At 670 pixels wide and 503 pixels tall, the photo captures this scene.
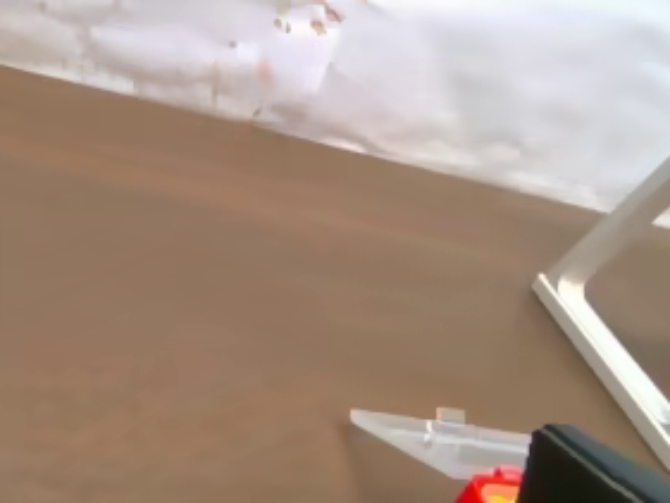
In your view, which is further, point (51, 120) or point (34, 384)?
point (51, 120)

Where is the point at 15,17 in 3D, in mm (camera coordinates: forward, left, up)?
(532, 235, 174)

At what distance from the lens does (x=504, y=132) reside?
0.737 metres

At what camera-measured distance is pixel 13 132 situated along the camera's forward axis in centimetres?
47.3

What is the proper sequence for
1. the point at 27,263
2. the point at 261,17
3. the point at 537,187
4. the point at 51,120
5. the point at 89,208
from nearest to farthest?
the point at 27,263
the point at 89,208
the point at 51,120
the point at 261,17
the point at 537,187

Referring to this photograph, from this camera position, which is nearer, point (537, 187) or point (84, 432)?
point (84, 432)

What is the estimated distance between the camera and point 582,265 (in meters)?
0.590

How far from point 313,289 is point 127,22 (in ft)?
0.843

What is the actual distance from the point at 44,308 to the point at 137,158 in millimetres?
181

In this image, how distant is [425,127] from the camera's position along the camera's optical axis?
2.320ft

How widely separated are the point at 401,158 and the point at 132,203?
31.4 centimetres

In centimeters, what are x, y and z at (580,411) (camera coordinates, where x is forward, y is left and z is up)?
(49.8, -13.7, -9.1)

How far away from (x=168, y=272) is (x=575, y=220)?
45.9 centimetres

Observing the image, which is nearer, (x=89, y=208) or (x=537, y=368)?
(x=89, y=208)

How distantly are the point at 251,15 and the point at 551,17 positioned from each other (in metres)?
0.259

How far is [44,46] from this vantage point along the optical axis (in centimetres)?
55.1

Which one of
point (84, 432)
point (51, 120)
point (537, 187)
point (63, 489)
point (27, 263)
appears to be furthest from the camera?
point (537, 187)

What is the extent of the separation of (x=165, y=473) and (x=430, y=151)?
0.470 metres

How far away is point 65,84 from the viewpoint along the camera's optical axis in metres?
0.561

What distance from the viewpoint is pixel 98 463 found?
11.88 inches

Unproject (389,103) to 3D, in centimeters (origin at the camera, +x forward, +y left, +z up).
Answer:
(68.1, -4.5, 12.7)

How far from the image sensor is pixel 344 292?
492 millimetres

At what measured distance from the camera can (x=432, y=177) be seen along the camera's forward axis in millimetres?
709
